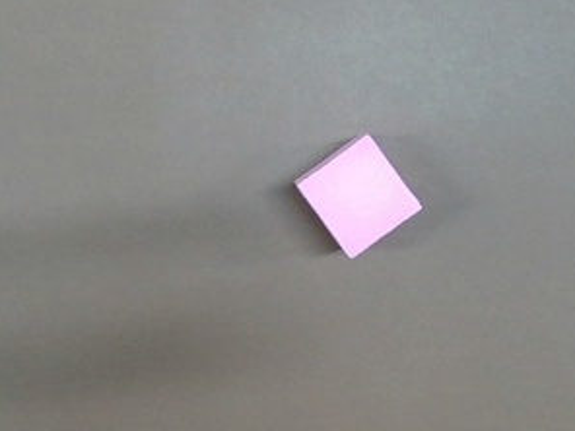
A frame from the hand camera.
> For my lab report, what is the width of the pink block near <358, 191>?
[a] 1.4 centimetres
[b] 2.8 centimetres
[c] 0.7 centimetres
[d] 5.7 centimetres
[d]
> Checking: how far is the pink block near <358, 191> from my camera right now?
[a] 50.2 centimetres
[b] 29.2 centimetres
[a]
